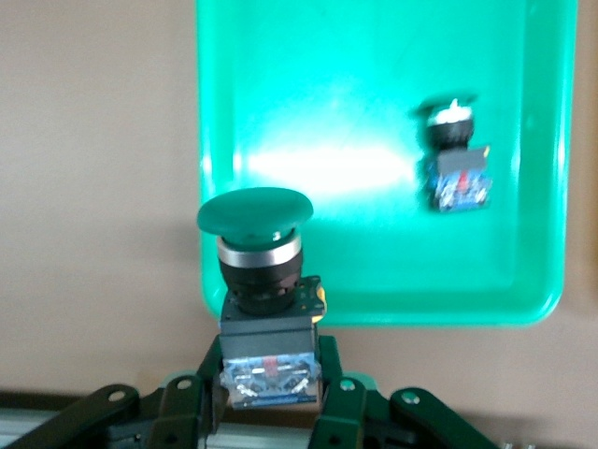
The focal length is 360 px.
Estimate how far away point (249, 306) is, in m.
0.120
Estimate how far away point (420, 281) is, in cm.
27.5
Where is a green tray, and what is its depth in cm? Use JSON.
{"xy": [314, 86], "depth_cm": 26.8}
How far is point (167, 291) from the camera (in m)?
0.280
